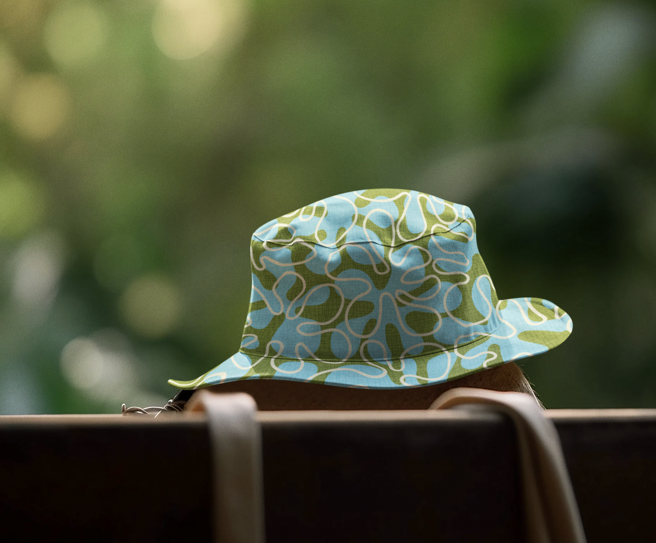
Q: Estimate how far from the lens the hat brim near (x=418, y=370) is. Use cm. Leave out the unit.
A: 69.4
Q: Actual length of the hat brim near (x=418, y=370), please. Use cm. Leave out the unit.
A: 31.0
